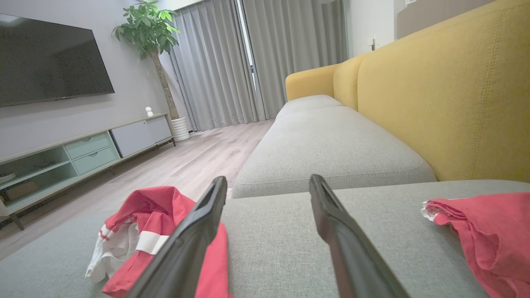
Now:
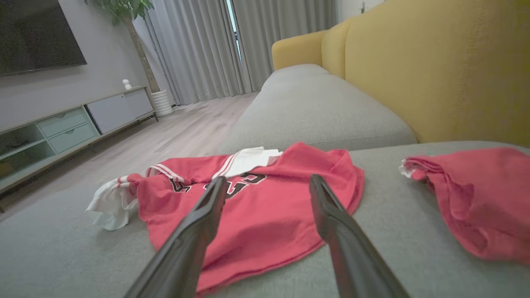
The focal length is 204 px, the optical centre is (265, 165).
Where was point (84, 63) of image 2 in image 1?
[112, 91]
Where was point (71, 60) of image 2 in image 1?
[101, 88]
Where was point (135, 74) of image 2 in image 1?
[157, 102]
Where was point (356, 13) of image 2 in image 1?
[366, 49]
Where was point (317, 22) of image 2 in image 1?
[329, 56]
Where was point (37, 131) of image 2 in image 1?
[64, 153]
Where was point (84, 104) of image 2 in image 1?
[109, 129]
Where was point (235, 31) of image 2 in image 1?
[251, 65]
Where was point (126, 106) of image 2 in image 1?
[147, 132]
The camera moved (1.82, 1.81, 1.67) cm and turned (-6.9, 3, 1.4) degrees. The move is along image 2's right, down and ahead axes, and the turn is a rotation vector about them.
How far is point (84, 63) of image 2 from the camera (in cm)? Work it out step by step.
Same point in image 1: (112, 91)
Lens distortion: too large to triangulate
Estimated depth ≈ 212.4 cm
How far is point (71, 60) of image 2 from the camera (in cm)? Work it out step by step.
Same point in image 1: (101, 88)
Lens distortion: too large to triangulate
Estimated depth ≈ 198.9 cm
